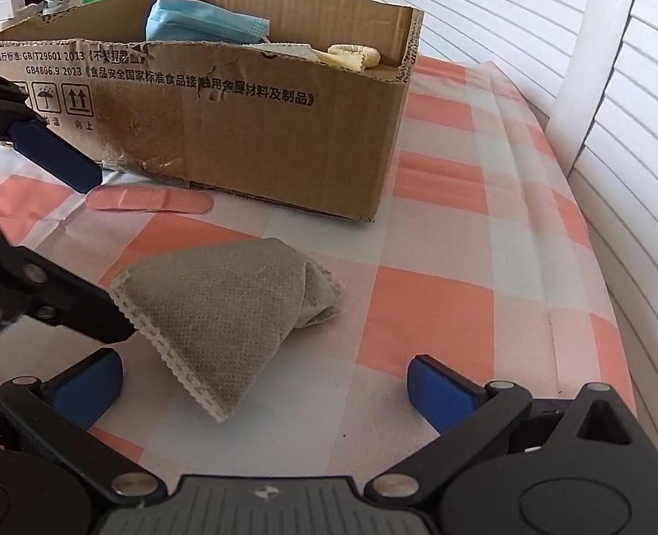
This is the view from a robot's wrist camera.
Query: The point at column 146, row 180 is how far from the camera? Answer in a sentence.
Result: In this image, the depth of the point at column 146, row 180 is roughly 0.221 m.
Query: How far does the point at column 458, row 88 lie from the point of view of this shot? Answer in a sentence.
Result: The camera sees the point at column 458, row 88 at a depth of 0.380 m.
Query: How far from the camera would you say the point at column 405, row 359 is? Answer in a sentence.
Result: The point at column 405, row 359 appears at a camera distance of 0.162 m.
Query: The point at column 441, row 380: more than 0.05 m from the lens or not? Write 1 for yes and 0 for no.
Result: 1
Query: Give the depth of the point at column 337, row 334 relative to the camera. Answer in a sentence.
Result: The scene depth at the point at column 337, row 334 is 0.166 m.
